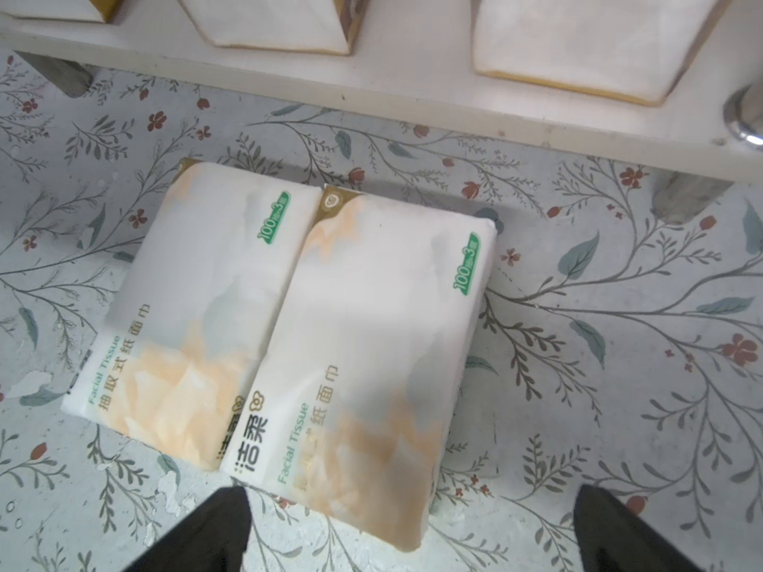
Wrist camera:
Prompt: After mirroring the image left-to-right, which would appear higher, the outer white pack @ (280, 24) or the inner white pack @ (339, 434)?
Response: the outer white pack

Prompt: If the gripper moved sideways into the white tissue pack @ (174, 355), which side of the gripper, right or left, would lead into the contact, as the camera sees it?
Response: left

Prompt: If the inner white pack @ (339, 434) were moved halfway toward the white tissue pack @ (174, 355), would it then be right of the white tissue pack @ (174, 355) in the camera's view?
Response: yes

